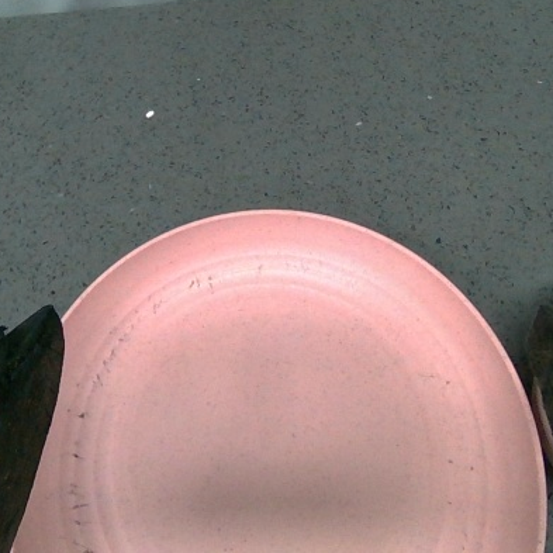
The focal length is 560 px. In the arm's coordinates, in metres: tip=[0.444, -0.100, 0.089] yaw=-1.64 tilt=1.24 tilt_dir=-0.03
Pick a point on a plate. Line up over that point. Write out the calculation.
Plate: pixel (280, 384)
Where the gripper would land: (301, 541)
Gap right in the image ~ -0.006 m
Gap up in the image ~ 0.066 m
Image right, in the arm's axes = (cos(yaw), sin(yaw)) = (cos(-1.64), sin(-1.64)) = (-0.069, -0.998)
Image up, in the arm's axes = (-sin(yaw), cos(yaw)) = (0.998, -0.069)
Move = gap right * image right + gap up * image up = -0.006 * (-0.069, -0.998) + 0.066 * (0.998, -0.069) = (0.066, 0.001) m
Target = tip + move = (0.444, -0.100) + (0.066, 0.001) = (0.510, -0.099) m
Length of the move = sqrt(0.066**2 + 0.001**2) = 0.066 m
Lined up before moving (within 0.02 m)? 0.066 >= 0.02, so no
